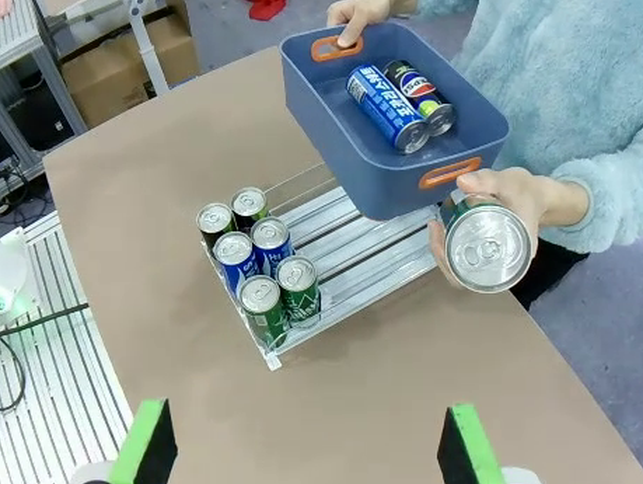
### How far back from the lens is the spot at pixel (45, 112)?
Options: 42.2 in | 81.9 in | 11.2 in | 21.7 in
81.9 in

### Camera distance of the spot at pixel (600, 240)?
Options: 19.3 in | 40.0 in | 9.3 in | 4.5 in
19.3 in

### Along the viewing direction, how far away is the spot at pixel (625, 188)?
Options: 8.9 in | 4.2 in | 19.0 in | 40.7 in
19.0 in

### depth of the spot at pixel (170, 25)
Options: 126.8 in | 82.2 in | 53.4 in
82.2 in

